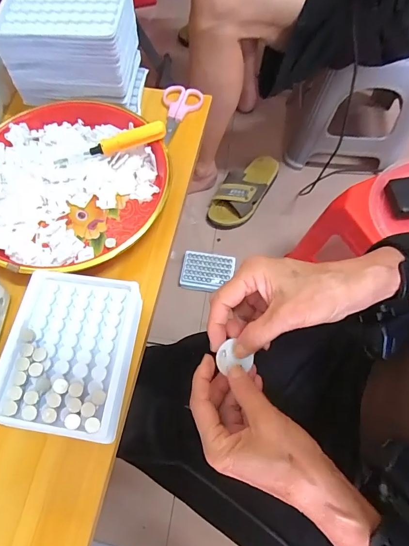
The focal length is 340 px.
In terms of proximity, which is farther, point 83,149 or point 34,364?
point 83,149

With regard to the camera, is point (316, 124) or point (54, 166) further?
point (316, 124)

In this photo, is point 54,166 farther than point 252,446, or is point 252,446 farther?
point 54,166

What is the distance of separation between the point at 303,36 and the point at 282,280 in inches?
25.79

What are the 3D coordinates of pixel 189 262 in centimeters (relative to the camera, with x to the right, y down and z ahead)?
(-4.3, -2.0, 88.4)

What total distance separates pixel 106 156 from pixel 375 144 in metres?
0.846

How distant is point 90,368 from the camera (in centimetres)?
25.8

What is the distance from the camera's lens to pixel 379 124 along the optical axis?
1.246 metres

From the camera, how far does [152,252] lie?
1.183 feet

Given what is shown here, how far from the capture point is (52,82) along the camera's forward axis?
15.70 inches

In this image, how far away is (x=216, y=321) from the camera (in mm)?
280

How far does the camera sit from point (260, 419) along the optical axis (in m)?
0.235

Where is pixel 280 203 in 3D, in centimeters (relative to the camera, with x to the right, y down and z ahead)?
(20.5, -18.5, 101.3)

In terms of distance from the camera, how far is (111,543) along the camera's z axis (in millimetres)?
583

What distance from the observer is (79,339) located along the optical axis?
26.9 centimetres

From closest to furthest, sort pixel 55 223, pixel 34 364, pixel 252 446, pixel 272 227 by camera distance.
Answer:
pixel 252 446 → pixel 34 364 → pixel 55 223 → pixel 272 227

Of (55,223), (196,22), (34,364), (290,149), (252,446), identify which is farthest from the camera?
(290,149)

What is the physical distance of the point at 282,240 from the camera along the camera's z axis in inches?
38.55

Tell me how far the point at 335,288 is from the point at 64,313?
217 mm

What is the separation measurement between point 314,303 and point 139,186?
0.229 meters

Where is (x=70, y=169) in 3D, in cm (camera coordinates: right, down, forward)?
(-14.9, -11.1, 38.0)

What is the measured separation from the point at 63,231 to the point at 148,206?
93 millimetres

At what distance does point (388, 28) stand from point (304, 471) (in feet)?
2.663
